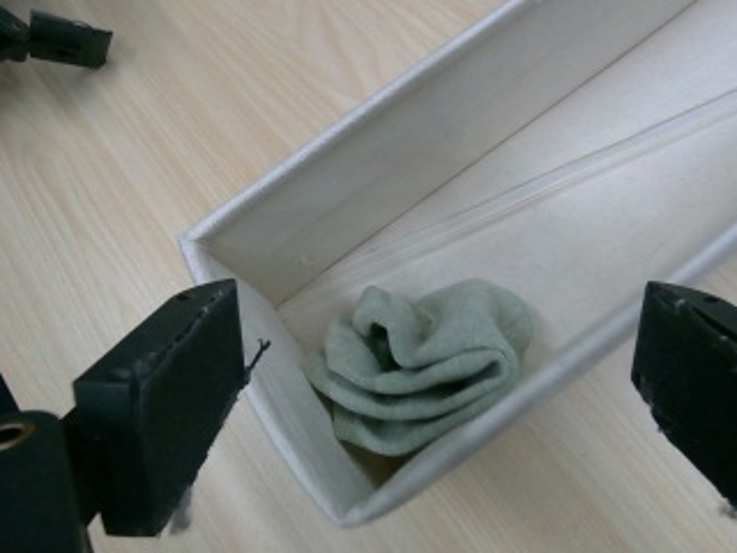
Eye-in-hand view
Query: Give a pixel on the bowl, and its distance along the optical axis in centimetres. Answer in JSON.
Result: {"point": null, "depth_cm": null}
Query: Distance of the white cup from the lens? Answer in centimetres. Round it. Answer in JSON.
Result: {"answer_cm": null}
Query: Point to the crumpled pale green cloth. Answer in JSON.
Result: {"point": [424, 362]}
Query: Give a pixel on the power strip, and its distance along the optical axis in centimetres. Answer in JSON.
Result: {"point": null, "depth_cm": null}
